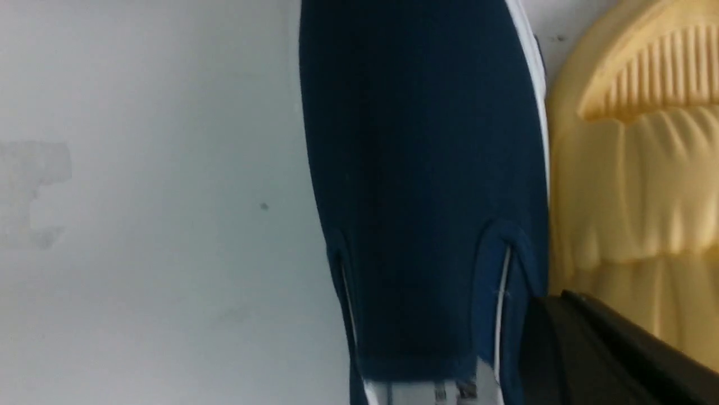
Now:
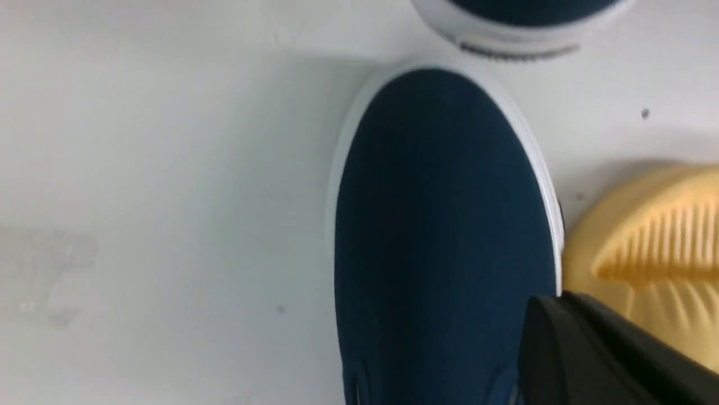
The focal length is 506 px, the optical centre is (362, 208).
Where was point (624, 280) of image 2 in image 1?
[613, 118]
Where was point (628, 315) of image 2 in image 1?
[618, 149]
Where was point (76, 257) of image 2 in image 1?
[49, 174]
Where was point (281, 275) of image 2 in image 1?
[258, 167]
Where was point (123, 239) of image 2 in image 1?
[93, 149]
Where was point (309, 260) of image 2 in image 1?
[285, 148]
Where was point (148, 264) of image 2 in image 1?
[122, 172]
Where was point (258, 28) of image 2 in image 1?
out of view
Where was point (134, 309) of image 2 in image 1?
[116, 219]
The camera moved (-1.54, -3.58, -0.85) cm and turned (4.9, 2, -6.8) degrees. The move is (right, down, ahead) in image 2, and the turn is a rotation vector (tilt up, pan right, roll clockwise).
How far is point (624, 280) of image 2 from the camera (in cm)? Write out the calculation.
In image 1: (613, 118)
Lens distortion: small
With the camera's turn undone = (613, 118) rotated by (-4.9, -2, 6.8) degrees = (595, 192)
Disparity in y = 192 - 280 = -88 px
Pixels from centre = 192 - 208 = -16 px
Depth = (focal length * move down - pixels from centre * move ahead) / disparity = (506 * (-3.58) - (-16) * (-0.85)) / (-88) = (-1811.48 - 13.6) / (-88) = -1825.08 / (-88) = 20.7 cm
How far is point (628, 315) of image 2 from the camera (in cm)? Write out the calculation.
In image 1: (618, 149)
Lens distortion: small
With the camera's turn undone = (618, 149) rotated by (-4.9, -2, 6.8) degrees = (598, 222)
Disparity in y = 222 - 315 = -93 px
Pixels from centre = 222 - 208 = 14 px
Depth = (focal length * move down - pixels from centre * move ahead) / disparity = (506 * (-3.58) - 14 * (-0.85)) / (-93) = (-1811.48 - (-11.9)) / (-93) = -1799.58 / (-93) = 19.4 cm
